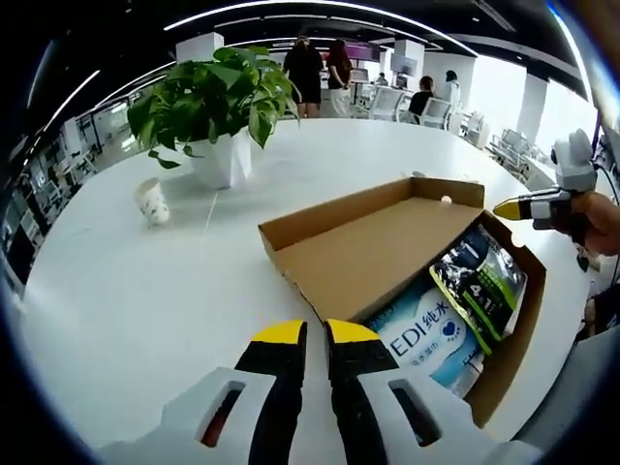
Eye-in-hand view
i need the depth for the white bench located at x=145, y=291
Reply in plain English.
That's 226mm.
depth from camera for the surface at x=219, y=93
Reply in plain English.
That's 247mm.
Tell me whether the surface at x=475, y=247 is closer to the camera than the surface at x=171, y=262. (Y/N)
Y
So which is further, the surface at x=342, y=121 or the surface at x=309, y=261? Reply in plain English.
I'd go with the surface at x=342, y=121.
